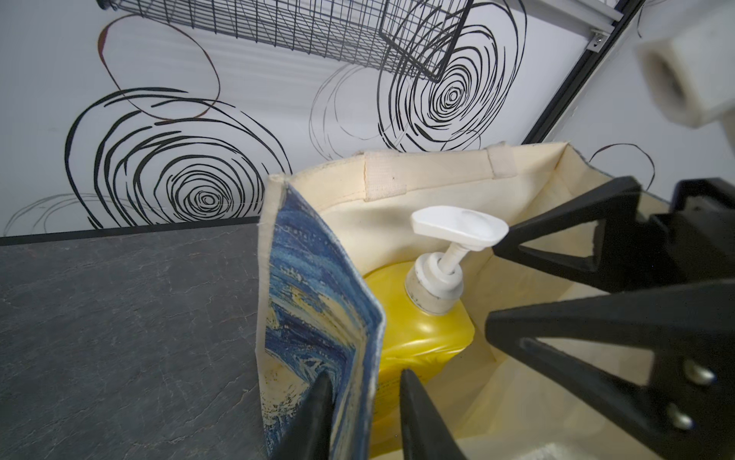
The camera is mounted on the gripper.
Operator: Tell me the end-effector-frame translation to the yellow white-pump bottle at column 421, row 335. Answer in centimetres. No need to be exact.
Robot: right 4, down 4 and forward 6
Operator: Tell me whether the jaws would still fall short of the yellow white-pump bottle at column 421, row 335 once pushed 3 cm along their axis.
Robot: yes
